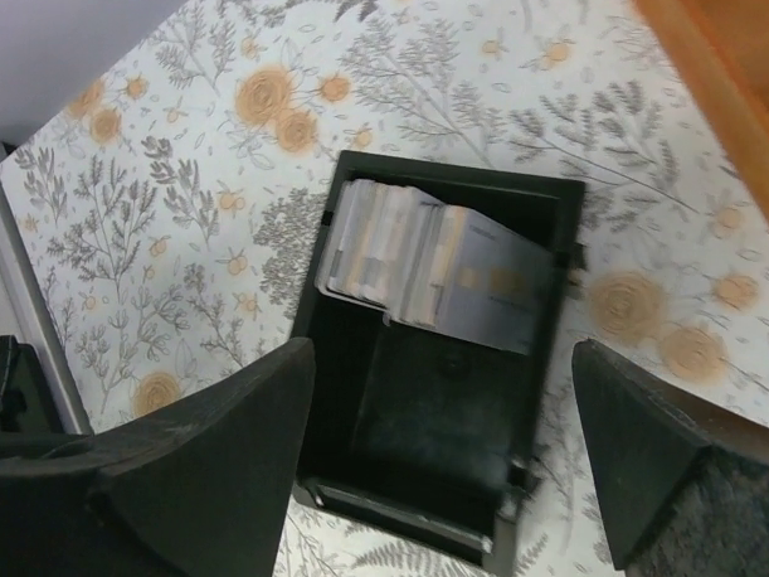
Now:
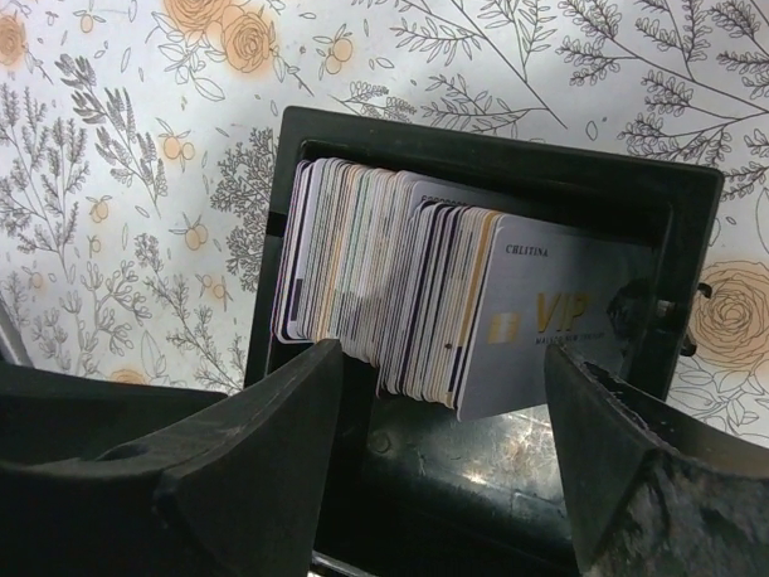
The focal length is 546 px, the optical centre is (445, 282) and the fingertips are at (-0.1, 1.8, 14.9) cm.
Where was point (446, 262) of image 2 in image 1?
[435, 236]
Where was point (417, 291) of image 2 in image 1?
[415, 254]
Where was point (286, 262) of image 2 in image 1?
[332, 241]
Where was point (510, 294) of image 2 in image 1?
[473, 257]
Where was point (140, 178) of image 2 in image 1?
[197, 222]
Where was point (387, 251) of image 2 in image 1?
[398, 231]
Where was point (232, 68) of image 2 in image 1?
[281, 148]
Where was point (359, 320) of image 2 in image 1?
[377, 274]
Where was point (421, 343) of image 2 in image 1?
[417, 285]
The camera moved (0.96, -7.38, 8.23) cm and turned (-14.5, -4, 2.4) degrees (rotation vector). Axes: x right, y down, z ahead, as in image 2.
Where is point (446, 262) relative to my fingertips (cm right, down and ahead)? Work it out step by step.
Same point in image 1: (435, 236)
Lens distortion: small
Without the rotation = (435, 236) rotated by (14.5, 4, -2.4) degrees = (469, 90)
Shift in y = 90 - 262 = -172 px
Pixels from centre = 90 - 282 = -192 px
Depth = (focal length * move down - pixels from centre * move ahead) / shift = (546 * (-7.38) - (-192) * 8.23) / (-172) = (-4029.48 - (-1580.16)) / (-172) = -2449.32 / (-172) = 14.2 cm
Right of the camera = (x - centre x) * depth / focal length = (446 - 445) * 14.2 / 546 = 0.0 cm
Down from the camera = (y - centre y) * depth / focal length = (262 - 282) * 14.2 / 546 = -0.5 cm
Offset = (right, down, depth) - fingertips = (0.0, -0.5, 14.2) - (-0.1, 1.8, 14.9) = (0.1, -2.3, -0.7) cm
Between the fingers? no
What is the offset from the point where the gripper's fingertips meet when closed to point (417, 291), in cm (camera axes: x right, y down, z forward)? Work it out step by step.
Same point in image 1: (415, 254)
Lens distortion: small
Without the rotation = (415, 254) rotated by (14.5, 4, -2.4) degrees = (449, 111)
Shift in y = 111 - 291 = -180 px
Pixels from centre = 111 - 282 = -171 px
Depth = (focal length * move down - pixels from centre * move ahead) / shift = (546 * (-7.38) - (-171) * 8.23) / (-180) = (-4029.48 - (-1407.33)) / (-180) = -2622.15 / (-180) = 14.6 cm
Right of the camera = (x - centre x) * depth / focal length = (417 - 445) * 14.6 / 546 = -0.7 cm
Down from the camera = (y - centre y) * depth / focal length = (291 - 282) * 14.6 / 546 = 0.2 cm
Offset = (right, down, depth) - fingertips = (-0.7, 0.2, 14.6) - (-0.1, 1.8, 14.9) = (-0.6, -1.6, -0.3) cm
Between the fingers? maybe
